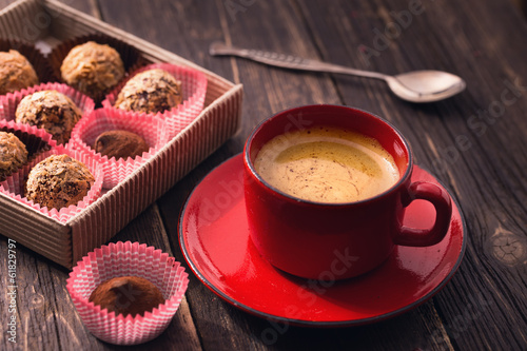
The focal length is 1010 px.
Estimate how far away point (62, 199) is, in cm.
45.1
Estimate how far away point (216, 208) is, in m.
0.464
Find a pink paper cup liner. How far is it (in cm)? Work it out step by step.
Position in the image: (127, 267)
Edge pixels: (71, 296), (188, 284)
Apparent span = sqrt((188 - 71)**2 + (296 - 284)**2) = 118 px
Physical span ~ 5.0 cm
Distance from the camera = focal length * physical span / apparent span = 1010 * 5.0 / 118 = 42.8 cm
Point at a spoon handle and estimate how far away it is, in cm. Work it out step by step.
Position in the image: (289, 61)
Edge pixels: (209, 49), (386, 76)
Apparent span = sqrt((386 - 209)**2 + (76 - 49)**2) = 179 px
Physical span ~ 10.6 cm
Distance from the camera = focal length * physical span / apparent span = 1010 * 10.6 / 179 = 59.8 cm
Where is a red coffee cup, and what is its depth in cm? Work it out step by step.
Position in the image: (336, 222)
Edge pixels: (246, 193), (450, 216)
Apparent span = sqrt((450 - 246)**2 + (216 - 193)**2) = 205 px
Physical span ~ 8.5 cm
Distance from the camera = focal length * physical span / apparent span = 1010 * 8.5 / 205 = 41.9 cm
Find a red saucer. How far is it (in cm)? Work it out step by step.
Position in the image: (306, 296)
Edge pixels: (179, 241), (445, 284)
Apparent span = sqrt((445 - 179)**2 + (284 - 241)**2) = 269 px
Physical span ~ 11.4 cm
Distance from the camera = focal length * physical span / apparent span = 1010 * 11.4 / 269 = 42.8 cm
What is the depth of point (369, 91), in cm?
58.1
